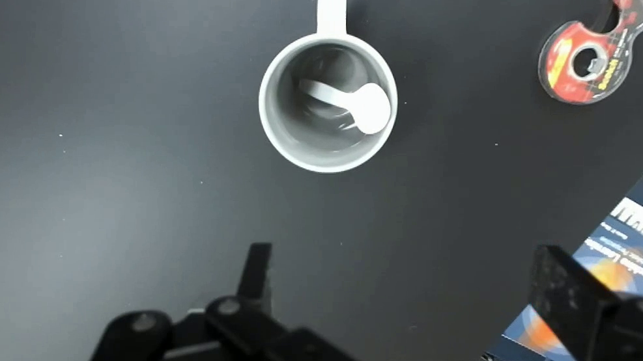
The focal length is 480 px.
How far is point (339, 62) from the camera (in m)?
0.40
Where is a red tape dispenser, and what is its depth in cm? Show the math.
Location: (574, 86)
Endpoints: (575, 21), (624, 78)
Span in the image = √((624 − 575)² + (78 − 21)²) = 75 px
Real span ≈ 6.2 cm
Distance from the camera = focal length × real span ÷ span in the image = 480 × 6.2 ÷ 75 = 39.7 cm
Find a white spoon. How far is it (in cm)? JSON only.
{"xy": [366, 103], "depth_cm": 30.5}
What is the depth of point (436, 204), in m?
0.45
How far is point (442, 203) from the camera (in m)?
0.45
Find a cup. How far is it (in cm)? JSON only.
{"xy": [328, 57], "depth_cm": 39.6}
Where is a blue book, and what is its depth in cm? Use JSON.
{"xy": [632, 263], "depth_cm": 70.5}
